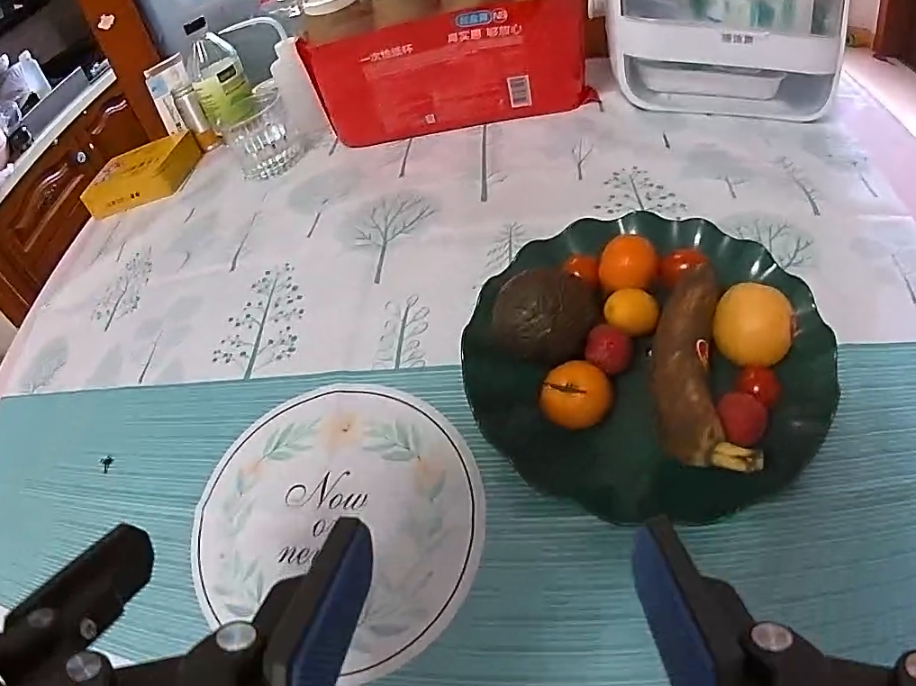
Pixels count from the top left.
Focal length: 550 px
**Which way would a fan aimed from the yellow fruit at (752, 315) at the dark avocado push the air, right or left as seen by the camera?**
left

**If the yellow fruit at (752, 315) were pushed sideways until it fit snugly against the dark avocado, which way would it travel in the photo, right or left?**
left

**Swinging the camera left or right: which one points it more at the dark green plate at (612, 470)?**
right

